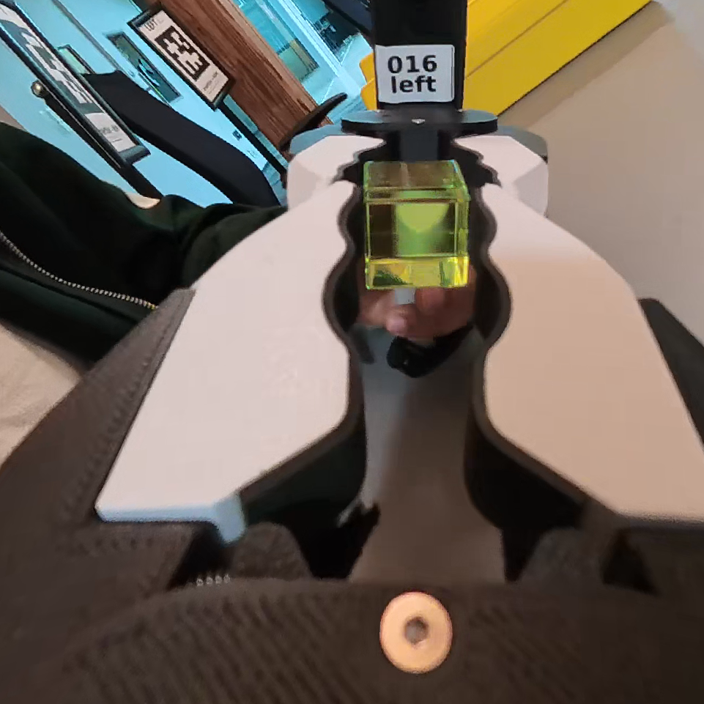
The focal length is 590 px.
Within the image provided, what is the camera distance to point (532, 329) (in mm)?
87

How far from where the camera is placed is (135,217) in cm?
40.7

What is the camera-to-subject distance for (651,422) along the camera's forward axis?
0.244 feet

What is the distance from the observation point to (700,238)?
241mm

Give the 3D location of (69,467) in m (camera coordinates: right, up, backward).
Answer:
(-0.031, -0.011, -0.076)

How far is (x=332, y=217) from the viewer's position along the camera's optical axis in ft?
0.37

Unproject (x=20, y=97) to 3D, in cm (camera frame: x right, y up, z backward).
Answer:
(-206.4, 164.5, -369.4)

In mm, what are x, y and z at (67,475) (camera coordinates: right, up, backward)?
(-31, -12, -75)

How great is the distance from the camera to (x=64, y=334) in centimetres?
33.0

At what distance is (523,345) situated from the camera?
85 mm

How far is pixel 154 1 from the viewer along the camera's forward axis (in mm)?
1669

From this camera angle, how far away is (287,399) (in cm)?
8.1
